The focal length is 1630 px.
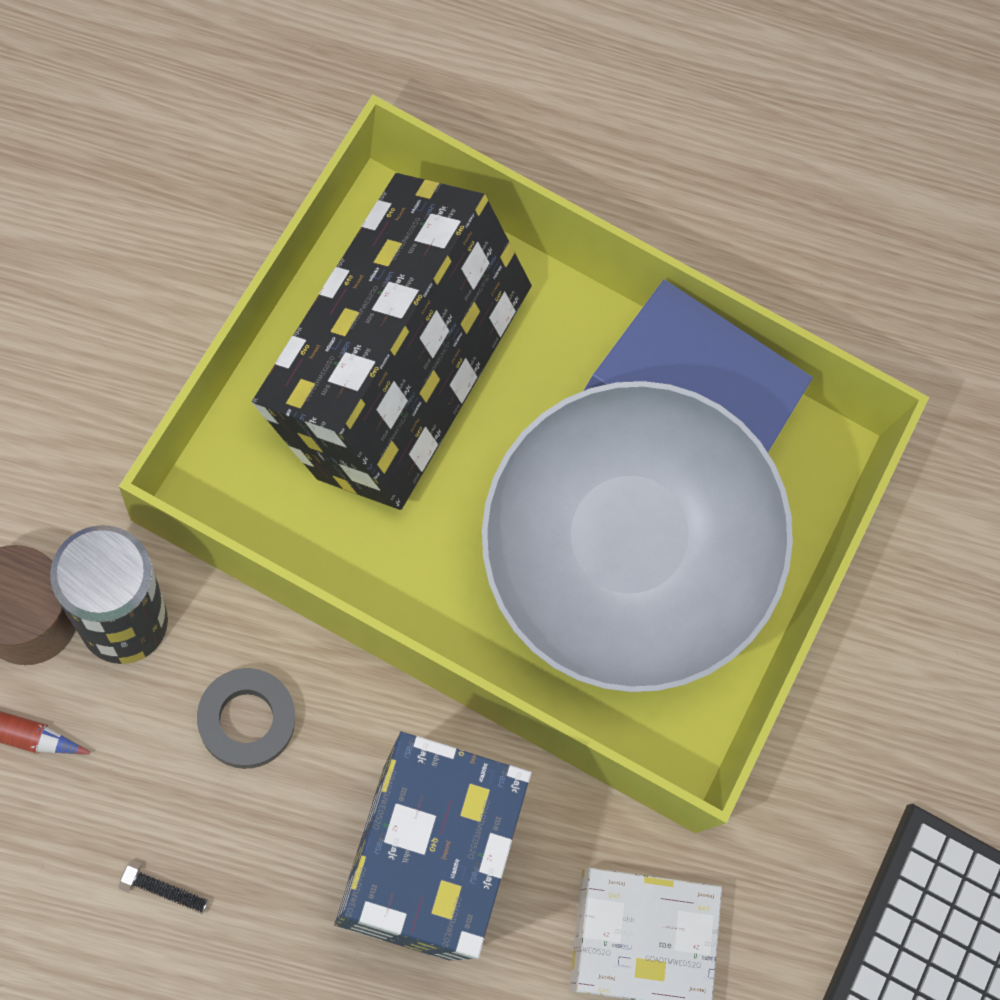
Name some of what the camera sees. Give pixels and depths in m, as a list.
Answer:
- can (110, 593): 0.867 m

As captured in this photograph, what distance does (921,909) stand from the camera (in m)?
0.99

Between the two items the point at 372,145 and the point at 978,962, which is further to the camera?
the point at 372,145

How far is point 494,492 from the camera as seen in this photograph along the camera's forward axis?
0.93 m

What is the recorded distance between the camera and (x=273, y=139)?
1100mm

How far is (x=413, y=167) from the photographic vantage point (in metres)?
1.08

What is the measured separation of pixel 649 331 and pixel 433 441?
15.0 cm

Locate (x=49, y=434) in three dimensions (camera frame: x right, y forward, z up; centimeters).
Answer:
(-28.3, 102.4, 4.1)

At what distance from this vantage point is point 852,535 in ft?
3.27

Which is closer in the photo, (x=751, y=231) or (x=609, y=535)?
(x=609, y=535)

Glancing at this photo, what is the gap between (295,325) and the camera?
1.06 m

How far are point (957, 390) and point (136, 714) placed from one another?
0.58 m

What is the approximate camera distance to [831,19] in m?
1.18

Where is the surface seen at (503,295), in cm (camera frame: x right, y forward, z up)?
(0.2, 102.8, 12.9)

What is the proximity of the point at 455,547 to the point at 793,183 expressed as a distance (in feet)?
1.18

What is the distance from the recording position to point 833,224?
1135 mm

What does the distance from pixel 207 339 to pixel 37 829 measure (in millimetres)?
323

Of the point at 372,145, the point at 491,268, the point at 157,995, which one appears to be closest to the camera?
the point at 157,995
